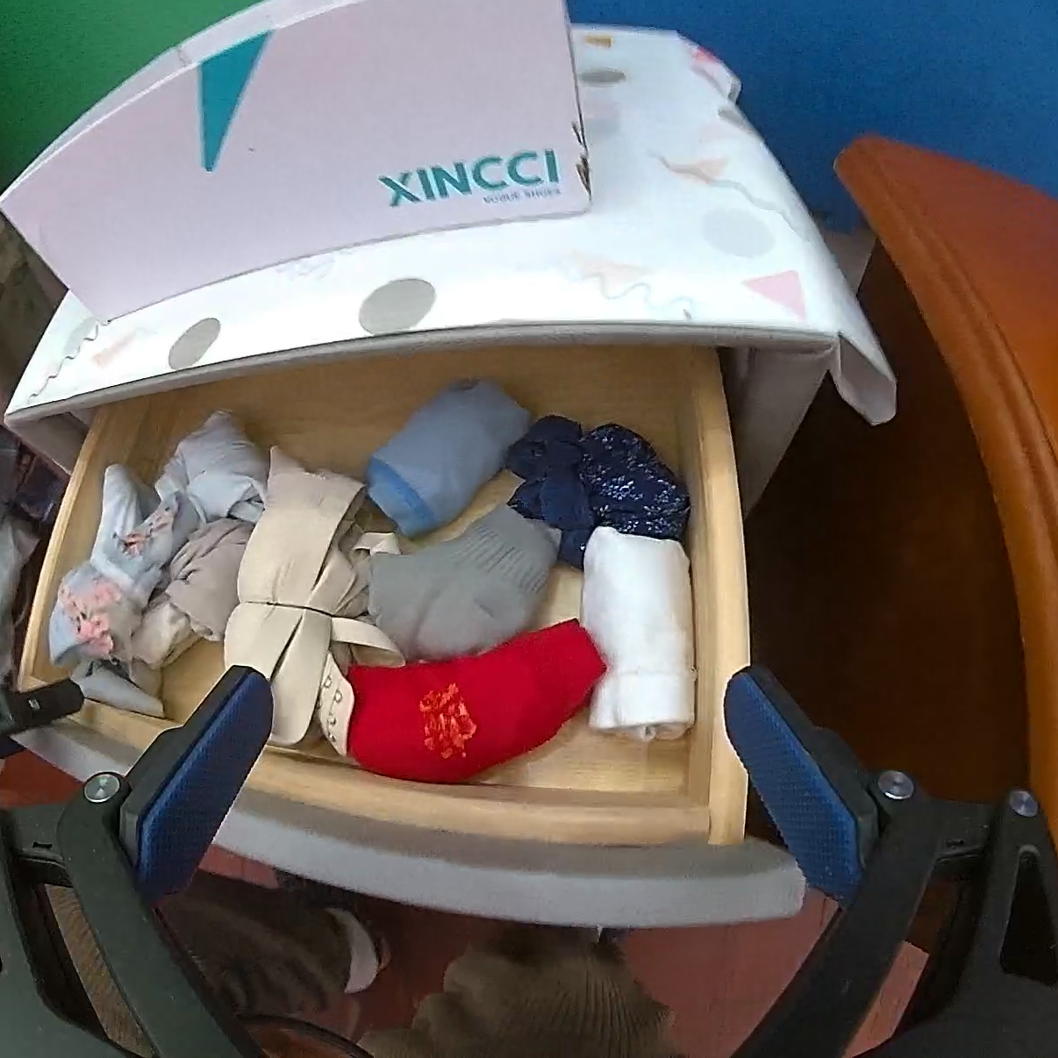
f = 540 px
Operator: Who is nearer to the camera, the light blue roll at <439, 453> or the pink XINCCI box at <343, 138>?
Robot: the pink XINCCI box
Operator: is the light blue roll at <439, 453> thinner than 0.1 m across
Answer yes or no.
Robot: yes
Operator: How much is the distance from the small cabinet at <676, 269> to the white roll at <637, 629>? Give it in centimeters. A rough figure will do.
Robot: roughly 15 cm
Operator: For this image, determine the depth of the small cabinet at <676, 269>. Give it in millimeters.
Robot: roughly 181 mm
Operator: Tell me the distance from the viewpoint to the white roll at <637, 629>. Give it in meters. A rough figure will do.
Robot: roughly 0.23 m
